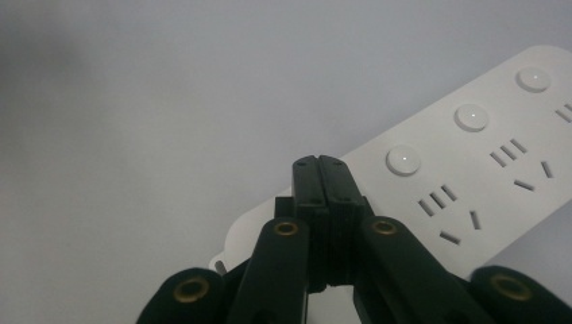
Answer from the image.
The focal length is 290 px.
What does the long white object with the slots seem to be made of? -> It seems to be made of smooth white plastic.
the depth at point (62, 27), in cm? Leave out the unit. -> 24
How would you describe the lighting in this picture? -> Dim, with a greyish cast
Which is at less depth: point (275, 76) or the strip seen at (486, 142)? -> strip seen at (486, 142)
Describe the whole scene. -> A dark gripper with brass-coloured rings at its joints reaches in from the bottom of the view, its two fingertips close together. Beyond it, a white power strip with round buttons and socket slots lies diagonally on a plain pale grey surface.
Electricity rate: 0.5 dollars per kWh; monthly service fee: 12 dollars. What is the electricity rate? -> 0.5 dollars per kWh
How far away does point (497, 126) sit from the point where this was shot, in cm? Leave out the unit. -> 14
